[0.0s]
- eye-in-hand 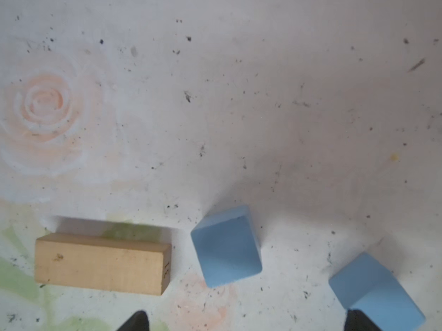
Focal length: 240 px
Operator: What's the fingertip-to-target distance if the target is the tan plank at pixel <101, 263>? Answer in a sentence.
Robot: The separation between the fingertips and the tan plank at pixel <101, 263> measures 9.3 cm.
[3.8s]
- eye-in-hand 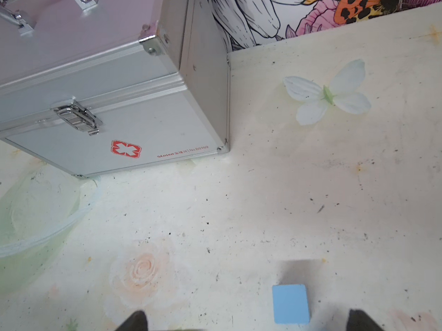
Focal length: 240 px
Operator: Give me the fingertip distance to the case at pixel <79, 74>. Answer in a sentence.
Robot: Distance from the claw tips to the case at pixel <79, 74> is estimated at 22.9 cm.
